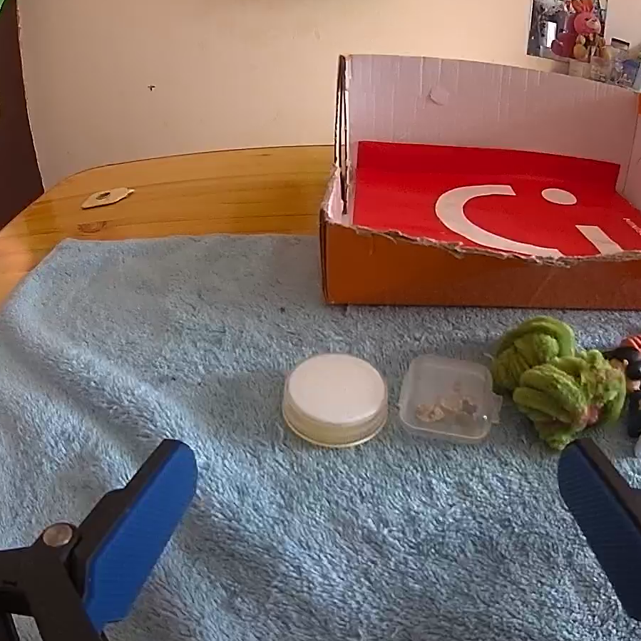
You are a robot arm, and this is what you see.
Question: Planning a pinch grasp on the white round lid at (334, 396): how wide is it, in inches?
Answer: A gripper closing on the white round lid at (334, 396) needs an opening of about 1.4 in.

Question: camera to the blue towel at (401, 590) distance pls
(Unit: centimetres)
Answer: The estimated depth of the blue towel at (401, 590) from the camera is 10.6 cm.

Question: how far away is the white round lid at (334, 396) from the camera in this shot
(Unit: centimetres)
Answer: In this image, the depth of the white round lid at (334, 396) is roughly 15.1 cm.

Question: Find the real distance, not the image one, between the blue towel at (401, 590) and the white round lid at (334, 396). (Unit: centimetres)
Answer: The 3D distance between the blue towel at (401, 590) and the white round lid at (334, 396) comes to 7.0 cm.

